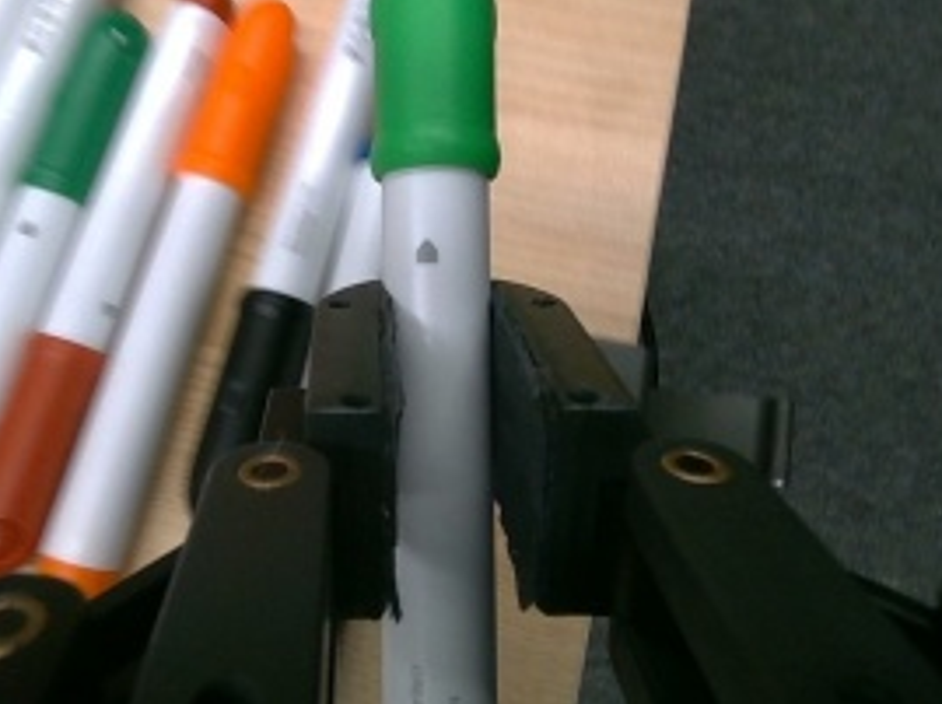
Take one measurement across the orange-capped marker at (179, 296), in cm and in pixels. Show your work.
Physical size ≈ 1.4 cm
Opposite edges: (140, 282), (203, 305)
Size in pixels = √((203 − 140)² + (305 − 282)²) = 67 px
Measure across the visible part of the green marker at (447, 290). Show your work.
Physical size ≈ 1.2 cm
Opposite edges: (390, 290), (488, 290)
Size in pixels = 488 − 390 = 98 px
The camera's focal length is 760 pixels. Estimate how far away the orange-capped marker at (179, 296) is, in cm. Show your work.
Distance = focal length × physical size ÷ size in pixels = 760 × 1.4 ÷ 67 = 15.9 cm
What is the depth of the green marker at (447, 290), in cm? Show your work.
Distance = focal length × physical size ÷ size in pixels = 760 × 1.2 ÷ 98 = 9.3 cm
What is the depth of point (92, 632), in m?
0.059
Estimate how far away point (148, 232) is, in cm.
16.5
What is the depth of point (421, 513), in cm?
8.9
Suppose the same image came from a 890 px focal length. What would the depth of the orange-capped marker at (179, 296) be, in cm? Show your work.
Distance = focal length × physical size ÷ size in pixels = 890 × 1.4 ÷ 67 = 18.6 cm
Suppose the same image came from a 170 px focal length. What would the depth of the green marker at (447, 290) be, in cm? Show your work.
Distance = focal length × physical size ÷ size in pixels = 170 × 1.2 ÷ 98 = 2.1 cm
